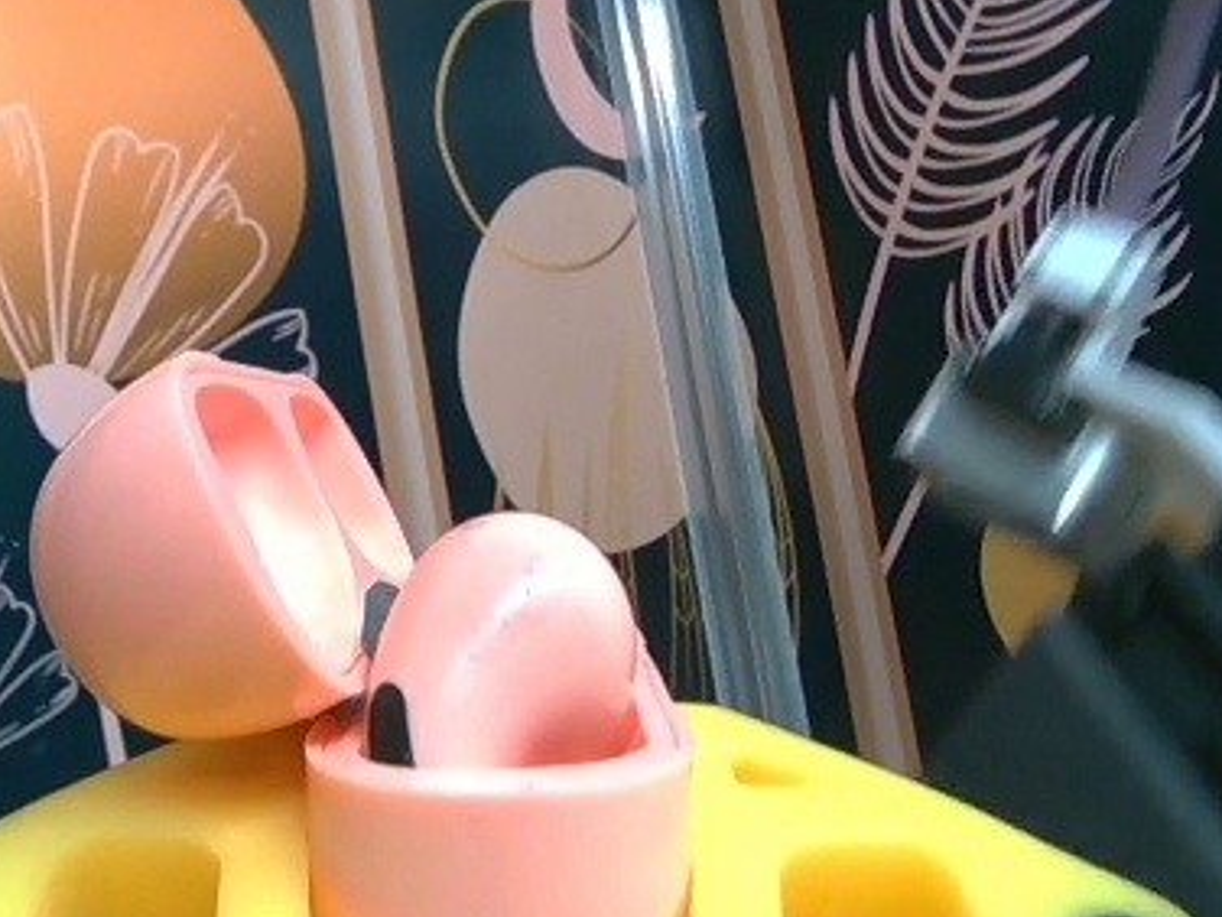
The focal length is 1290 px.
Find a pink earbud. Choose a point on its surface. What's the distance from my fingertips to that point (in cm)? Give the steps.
Where the fingertips would meet: pixel (506, 771), depth ≈ 9.4 cm
Pink earbud: pixel (511, 638), depth ≈ 7.6 cm
Ahead = object depth − fingertip depth = 7.6 − 9.4 = -1.8 cm
Right of the fingertips ≈ 0.0 cm
Down from the fingertips ≈ -1.4 cm
Straight-line distance = √(ahead² + right² + down²) = √((-1.8)² + 0.0² + (-1.4)²) = 2.3 cm
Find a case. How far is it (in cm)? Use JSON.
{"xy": [495, 882], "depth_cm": 6.7}
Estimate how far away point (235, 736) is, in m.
0.086
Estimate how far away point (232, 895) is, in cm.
6.9
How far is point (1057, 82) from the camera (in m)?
0.718
